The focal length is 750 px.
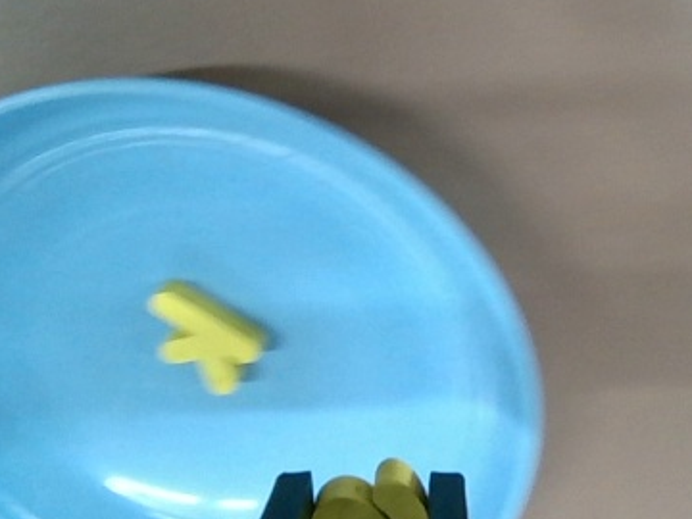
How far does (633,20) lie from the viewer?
0.178 meters

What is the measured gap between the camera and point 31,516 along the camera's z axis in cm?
25.7

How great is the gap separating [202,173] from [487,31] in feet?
0.270

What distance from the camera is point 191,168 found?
0.654ft

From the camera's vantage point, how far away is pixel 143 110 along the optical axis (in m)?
0.188

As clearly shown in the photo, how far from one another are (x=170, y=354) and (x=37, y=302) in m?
0.041

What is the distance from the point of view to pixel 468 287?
19.7cm

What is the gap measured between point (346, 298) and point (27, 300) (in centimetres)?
9.2

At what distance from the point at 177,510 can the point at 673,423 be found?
16.3 cm

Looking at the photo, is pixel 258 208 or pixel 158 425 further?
pixel 158 425

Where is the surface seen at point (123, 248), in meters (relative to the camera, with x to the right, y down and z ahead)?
(-0.061, -0.003, 0.214)

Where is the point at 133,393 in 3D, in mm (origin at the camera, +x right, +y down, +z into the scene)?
(-64, 40, 235)

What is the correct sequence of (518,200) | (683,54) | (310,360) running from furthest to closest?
(310,360), (518,200), (683,54)

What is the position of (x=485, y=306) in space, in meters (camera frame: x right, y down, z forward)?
(0.037, 0.012, 0.196)

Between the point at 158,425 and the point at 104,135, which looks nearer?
the point at 104,135

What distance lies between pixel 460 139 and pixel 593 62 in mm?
39

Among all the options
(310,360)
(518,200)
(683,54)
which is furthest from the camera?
(310,360)

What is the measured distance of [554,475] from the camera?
24.0 centimetres

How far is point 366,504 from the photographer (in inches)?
5.91

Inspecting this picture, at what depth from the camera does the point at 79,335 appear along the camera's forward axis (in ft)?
0.747

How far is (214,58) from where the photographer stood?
0.194m

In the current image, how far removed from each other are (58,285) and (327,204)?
8.3 cm

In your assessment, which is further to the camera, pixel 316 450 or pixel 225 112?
pixel 316 450
